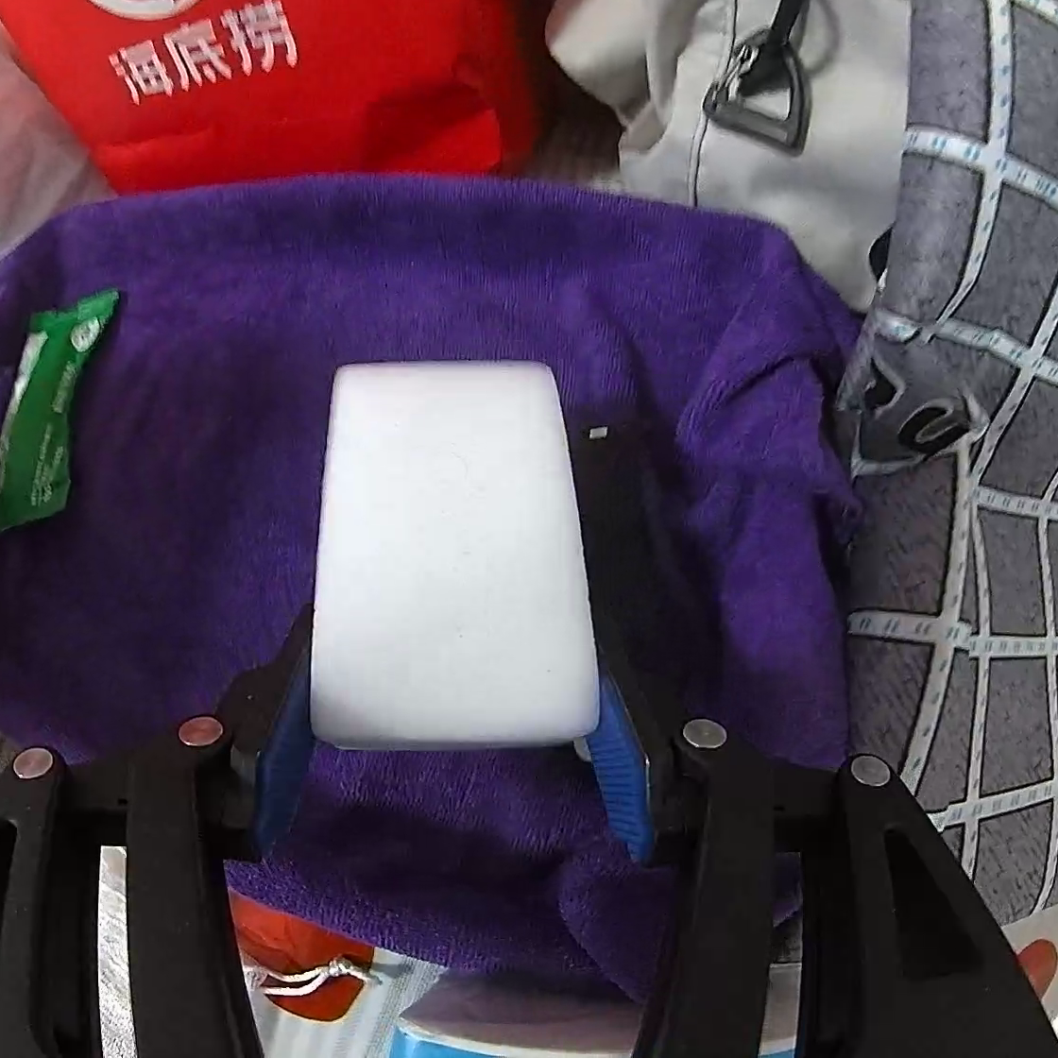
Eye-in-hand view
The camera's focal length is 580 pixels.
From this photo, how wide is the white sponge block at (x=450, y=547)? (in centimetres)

5.1

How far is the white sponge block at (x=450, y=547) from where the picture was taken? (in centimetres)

10.7

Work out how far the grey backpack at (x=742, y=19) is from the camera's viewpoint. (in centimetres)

11.9

